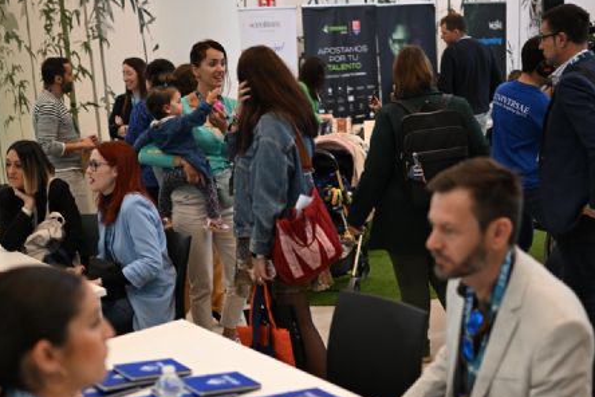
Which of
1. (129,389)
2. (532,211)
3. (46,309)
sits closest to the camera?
(46,309)

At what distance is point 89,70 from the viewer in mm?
6952

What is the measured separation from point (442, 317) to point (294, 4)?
4.47m

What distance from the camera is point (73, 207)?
14.3 ft

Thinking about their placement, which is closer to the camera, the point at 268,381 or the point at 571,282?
the point at 268,381

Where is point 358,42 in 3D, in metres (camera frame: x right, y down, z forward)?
(0.64, -1.64, 9.06)

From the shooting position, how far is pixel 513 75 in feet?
22.3

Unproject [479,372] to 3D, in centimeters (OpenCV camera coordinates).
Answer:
(46, 44, 213)

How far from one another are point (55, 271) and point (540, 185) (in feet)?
8.96

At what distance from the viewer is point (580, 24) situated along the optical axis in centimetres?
376

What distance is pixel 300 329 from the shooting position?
12.4ft

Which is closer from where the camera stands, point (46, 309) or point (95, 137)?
point (46, 309)

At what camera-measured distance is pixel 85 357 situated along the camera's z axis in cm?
158

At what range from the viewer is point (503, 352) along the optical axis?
207cm

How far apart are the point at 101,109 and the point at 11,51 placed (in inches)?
60.7

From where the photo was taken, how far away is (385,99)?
941 centimetres

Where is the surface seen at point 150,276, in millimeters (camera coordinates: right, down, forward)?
(-647, 346, 3757)

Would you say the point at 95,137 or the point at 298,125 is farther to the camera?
the point at 95,137

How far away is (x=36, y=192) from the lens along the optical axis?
435 centimetres

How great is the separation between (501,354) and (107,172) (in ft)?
7.22

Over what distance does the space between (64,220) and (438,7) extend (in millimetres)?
6747

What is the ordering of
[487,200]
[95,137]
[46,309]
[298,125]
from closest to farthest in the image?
[46,309] → [487,200] → [298,125] → [95,137]

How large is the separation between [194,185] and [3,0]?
4196mm
